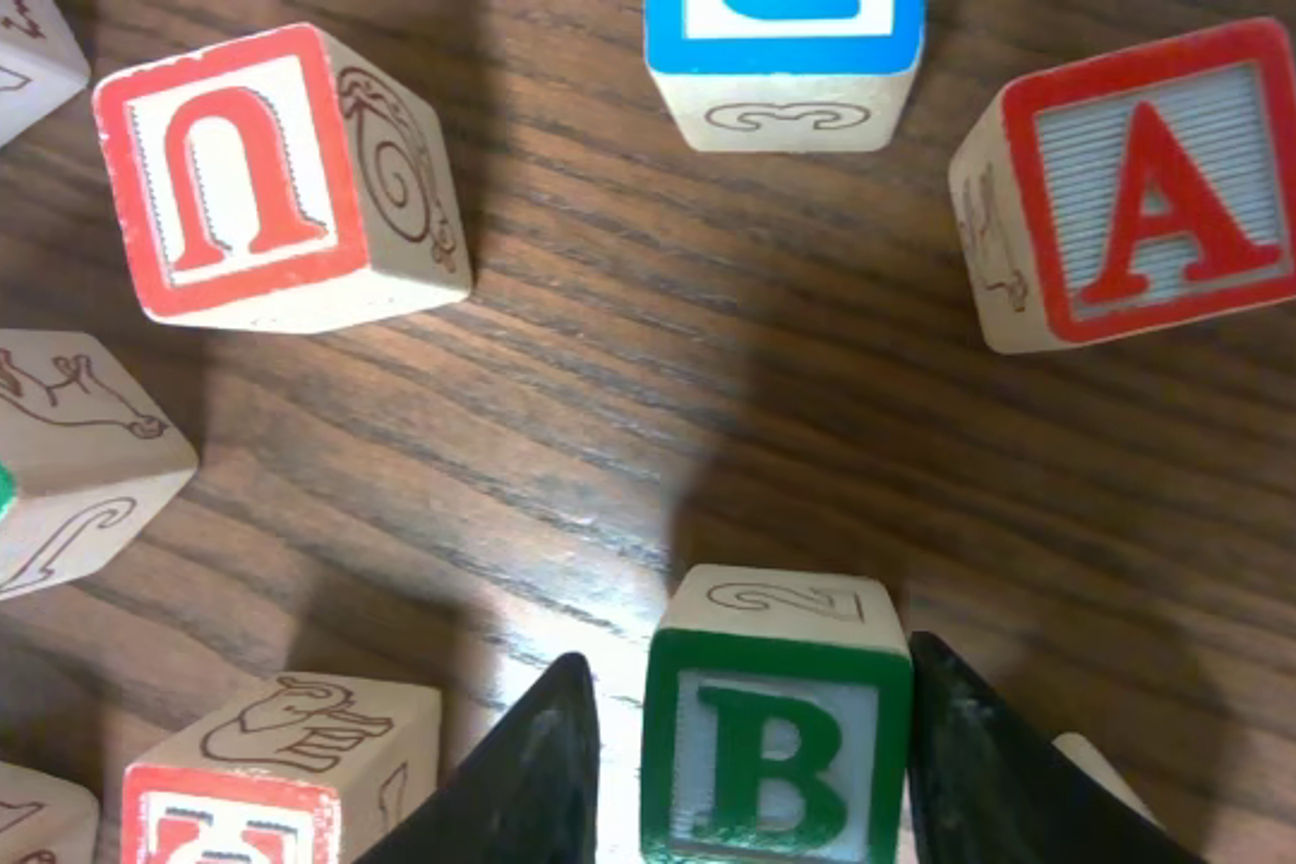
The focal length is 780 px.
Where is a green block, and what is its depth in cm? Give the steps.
Position in the image: (781, 668)
Edges: (647, 711), (908, 727)
Size in the image = √((908 - 647)² + (727 - 711)²) = 261 px
Real size ≈ 2.9 cm
Distance from the camera = focal length · real size / size in the image = 780 · 2.9 / 261 = 8.7 cm
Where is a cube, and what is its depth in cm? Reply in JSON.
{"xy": [274, 154], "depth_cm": 9.0}
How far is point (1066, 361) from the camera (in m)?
0.11
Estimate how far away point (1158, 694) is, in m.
0.11
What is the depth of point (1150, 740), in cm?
11.4
